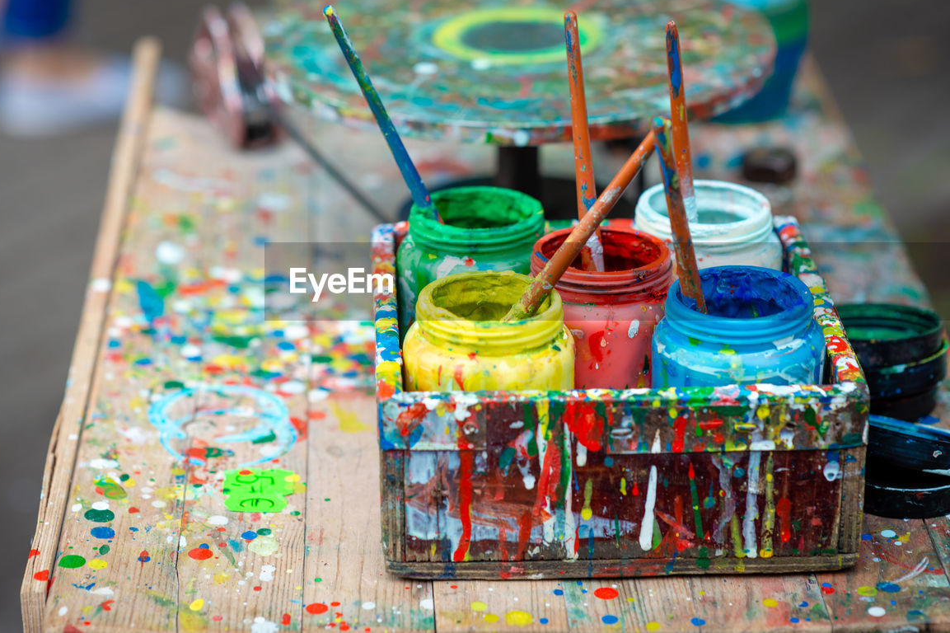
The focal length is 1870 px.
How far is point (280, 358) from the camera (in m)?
1.175
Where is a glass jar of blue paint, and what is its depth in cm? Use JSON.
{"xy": [740, 332], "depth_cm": 89.5}
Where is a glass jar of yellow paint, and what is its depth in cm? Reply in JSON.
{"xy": [484, 339], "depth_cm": 89.8}
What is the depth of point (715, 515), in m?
0.906
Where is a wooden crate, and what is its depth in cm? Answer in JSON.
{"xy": [621, 466], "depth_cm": 89.8}
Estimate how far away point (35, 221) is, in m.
1.980
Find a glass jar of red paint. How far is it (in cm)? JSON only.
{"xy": [611, 305], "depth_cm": 95.2}
